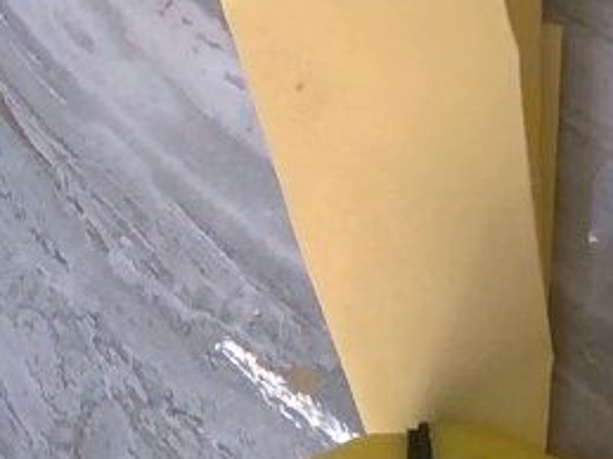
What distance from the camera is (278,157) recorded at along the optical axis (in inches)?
3.92

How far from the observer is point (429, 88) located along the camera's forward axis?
8.2cm

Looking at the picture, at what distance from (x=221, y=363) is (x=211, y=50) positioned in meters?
0.039

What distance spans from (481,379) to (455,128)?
0.024 m

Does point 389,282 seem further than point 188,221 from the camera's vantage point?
No

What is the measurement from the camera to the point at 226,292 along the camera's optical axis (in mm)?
115

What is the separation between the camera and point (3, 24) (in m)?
0.133

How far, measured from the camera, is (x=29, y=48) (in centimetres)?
13.0

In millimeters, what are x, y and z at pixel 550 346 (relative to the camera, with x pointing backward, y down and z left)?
(-83, 11, -22)

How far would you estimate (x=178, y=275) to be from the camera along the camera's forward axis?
12.1 cm

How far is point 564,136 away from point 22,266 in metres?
0.097

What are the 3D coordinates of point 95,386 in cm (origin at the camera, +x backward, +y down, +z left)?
(-14.2, 2.3, 3.0)

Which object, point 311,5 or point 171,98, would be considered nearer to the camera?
point 311,5

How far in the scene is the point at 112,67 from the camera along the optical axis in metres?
0.118

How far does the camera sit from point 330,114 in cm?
9.2

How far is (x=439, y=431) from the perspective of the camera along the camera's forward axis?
9.0 cm

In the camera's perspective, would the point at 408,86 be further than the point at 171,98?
No

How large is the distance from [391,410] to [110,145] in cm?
5.2

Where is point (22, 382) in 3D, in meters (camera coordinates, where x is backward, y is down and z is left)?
(-0.158, 0.024, 0.045)
